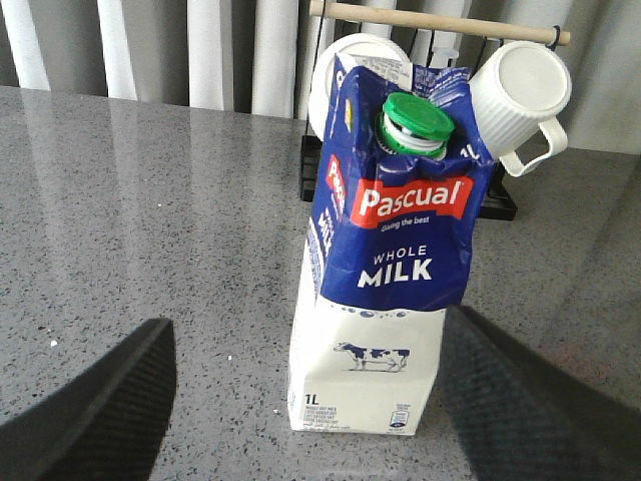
What advance is still needed to bring the fingertips level with the milk at [386, 250]?
=> 0.093 metres
In the photo, does the milk at [386, 250] appear to the left of the hand?
=> No
